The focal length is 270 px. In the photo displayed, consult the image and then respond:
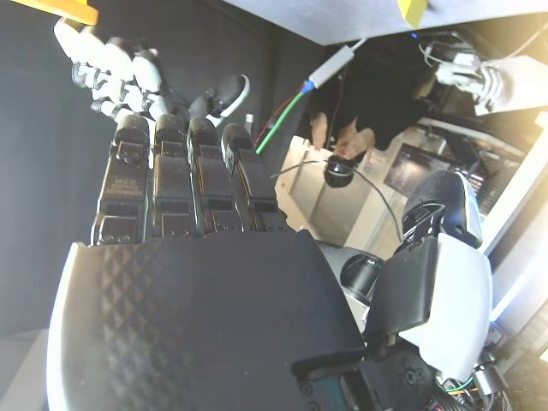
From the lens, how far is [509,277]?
0.377m

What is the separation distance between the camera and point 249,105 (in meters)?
0.810

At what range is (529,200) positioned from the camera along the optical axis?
371 mm

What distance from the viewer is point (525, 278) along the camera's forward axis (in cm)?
35.9

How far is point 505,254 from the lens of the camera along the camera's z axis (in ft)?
1.274

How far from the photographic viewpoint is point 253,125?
2.749ft

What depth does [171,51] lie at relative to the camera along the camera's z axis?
631mm

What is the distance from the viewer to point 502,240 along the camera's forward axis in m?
0.397

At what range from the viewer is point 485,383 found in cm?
27.3
